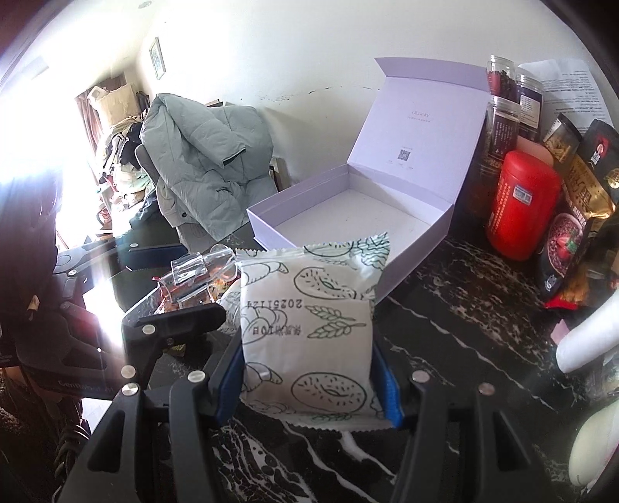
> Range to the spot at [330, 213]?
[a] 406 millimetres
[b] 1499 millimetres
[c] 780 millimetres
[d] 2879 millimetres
[a] 406 millimetres
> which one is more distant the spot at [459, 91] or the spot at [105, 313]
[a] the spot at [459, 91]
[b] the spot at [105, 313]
[a] the spot at [459, 91]
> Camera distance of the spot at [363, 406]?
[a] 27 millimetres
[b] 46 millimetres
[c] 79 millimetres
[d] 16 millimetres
[c] 79 millimetres
